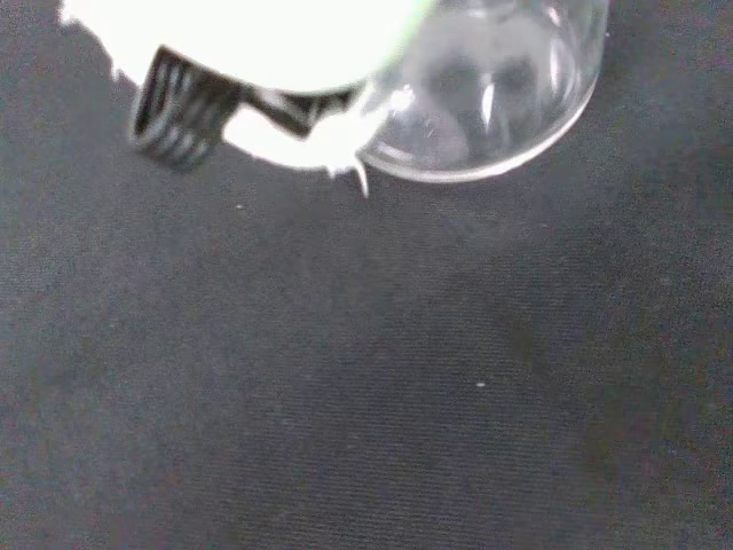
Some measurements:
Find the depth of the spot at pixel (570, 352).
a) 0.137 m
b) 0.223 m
a
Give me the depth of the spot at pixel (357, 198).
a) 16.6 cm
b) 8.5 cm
a
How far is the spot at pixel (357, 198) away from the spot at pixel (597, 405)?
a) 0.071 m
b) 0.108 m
a
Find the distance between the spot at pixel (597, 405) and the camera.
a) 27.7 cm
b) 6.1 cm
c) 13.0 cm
c
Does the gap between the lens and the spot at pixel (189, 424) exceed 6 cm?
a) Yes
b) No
a
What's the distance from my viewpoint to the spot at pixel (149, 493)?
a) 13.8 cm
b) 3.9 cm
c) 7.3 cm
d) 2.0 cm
a
